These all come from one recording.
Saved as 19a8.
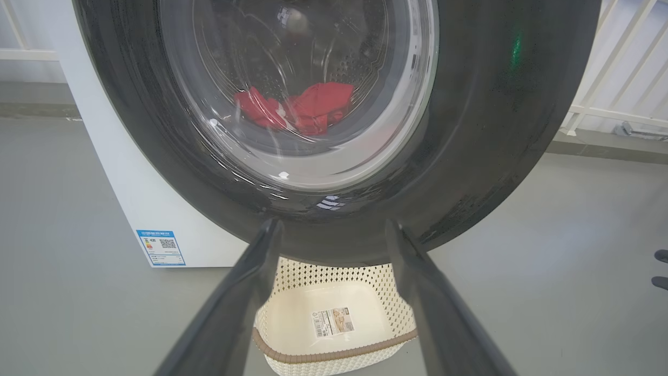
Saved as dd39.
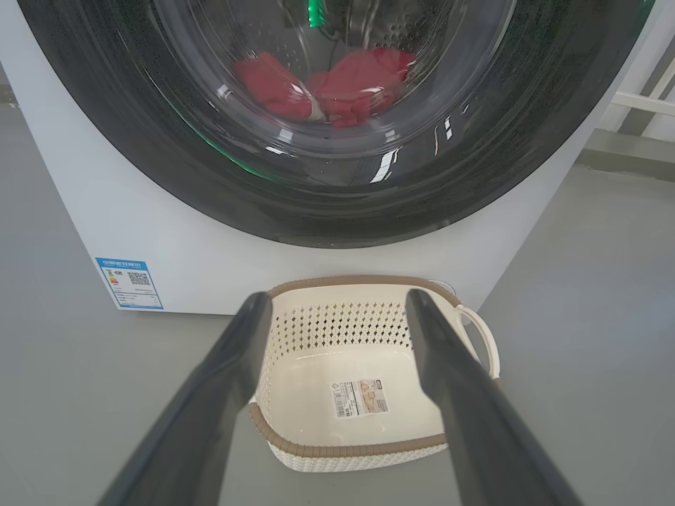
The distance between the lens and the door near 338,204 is 352 mm.
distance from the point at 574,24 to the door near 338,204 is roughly 238 mm
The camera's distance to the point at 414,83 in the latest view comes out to 372 mm.
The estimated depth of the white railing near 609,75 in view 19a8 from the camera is 1158 mm.
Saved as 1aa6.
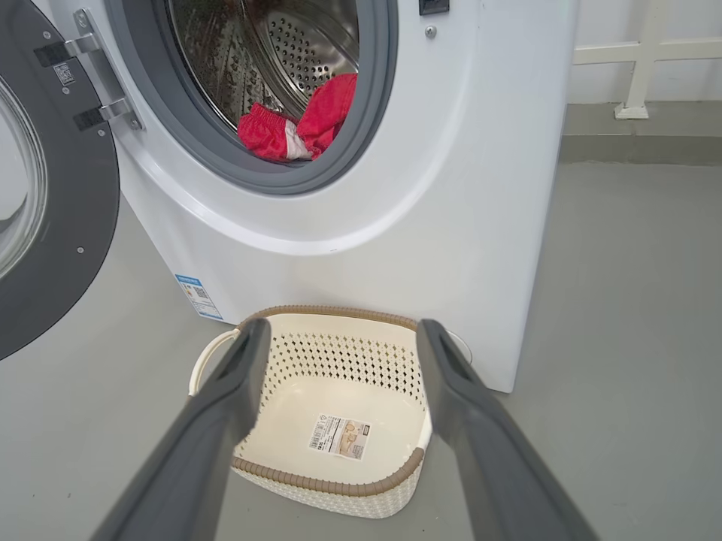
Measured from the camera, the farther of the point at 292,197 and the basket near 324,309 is the basket near 324,309.
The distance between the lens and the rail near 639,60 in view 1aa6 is 876 mm.
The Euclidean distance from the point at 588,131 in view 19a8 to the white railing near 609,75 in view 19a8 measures 311 mm.
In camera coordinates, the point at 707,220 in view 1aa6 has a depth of 737 mm.
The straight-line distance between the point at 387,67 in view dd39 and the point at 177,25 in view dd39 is 217 mm.
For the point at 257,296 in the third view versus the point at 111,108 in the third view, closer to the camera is the point at 111,108 in the third view.
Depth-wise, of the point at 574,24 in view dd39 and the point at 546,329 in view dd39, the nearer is the point at 574,24 in view dd39.
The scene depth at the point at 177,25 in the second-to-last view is 304 mm.
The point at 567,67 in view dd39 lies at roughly 264 mm from the camera.
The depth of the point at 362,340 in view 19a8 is 499 mm.
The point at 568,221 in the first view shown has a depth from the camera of 856 mm.
